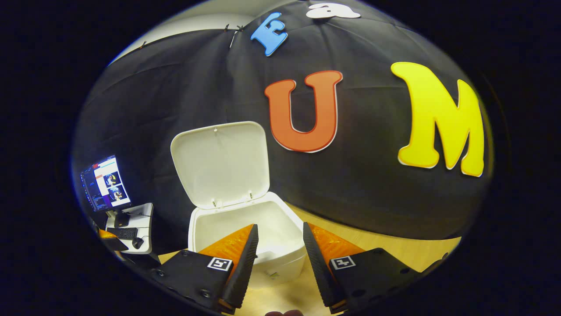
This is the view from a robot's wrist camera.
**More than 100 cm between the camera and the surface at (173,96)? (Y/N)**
N

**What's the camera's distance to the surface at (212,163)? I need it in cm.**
27.1 cm

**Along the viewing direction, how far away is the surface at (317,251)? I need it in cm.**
8.6 cm

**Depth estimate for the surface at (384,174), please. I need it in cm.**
30.1 cm

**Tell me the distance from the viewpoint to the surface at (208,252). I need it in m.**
0.080 m

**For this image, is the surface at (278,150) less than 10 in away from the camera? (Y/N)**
N

